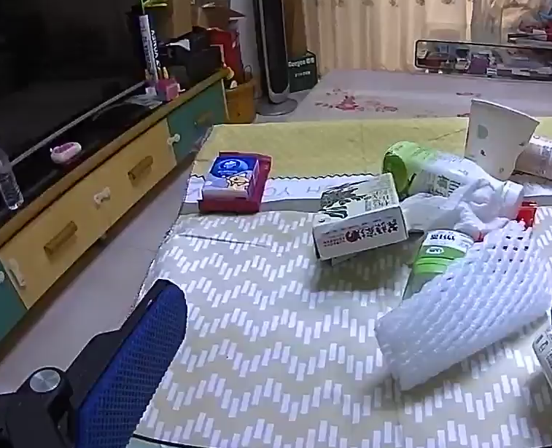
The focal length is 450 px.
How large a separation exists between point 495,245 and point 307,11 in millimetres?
3013

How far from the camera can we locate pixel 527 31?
7.818 ft

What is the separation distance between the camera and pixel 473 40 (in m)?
2.606

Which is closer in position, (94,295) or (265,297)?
(265,297)

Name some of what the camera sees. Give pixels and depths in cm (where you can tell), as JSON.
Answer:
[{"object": "cloth-covered table", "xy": [251, 340], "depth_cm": 35.6}, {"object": "milk carton", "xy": [360, 224], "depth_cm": 35.3}, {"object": "white foam net sleeve", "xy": [462, 311]}, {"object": "red packet", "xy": [236, 180], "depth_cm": 50.9}, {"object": "low cabinet", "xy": [90, 224], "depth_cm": 161.3}, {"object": "paper cup", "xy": [499, 136], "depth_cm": 43.5}]

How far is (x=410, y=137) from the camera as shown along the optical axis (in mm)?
571

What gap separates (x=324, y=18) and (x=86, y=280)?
7.721 feet

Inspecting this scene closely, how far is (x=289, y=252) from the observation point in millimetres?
438

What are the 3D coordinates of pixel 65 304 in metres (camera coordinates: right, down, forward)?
(-0.771, 0.307, 1.485)

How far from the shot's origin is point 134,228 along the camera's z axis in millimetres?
1830

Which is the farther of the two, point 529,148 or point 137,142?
point 137,142

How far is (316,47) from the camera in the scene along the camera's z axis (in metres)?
3.032

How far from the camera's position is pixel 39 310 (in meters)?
1.463

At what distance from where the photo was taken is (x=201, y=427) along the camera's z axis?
0.295m

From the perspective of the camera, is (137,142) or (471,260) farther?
(137,142)

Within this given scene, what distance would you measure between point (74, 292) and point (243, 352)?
1.404 metres

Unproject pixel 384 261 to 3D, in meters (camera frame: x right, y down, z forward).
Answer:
(0.100, 0.036, 0.408)

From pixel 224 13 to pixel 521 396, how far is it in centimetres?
252.0
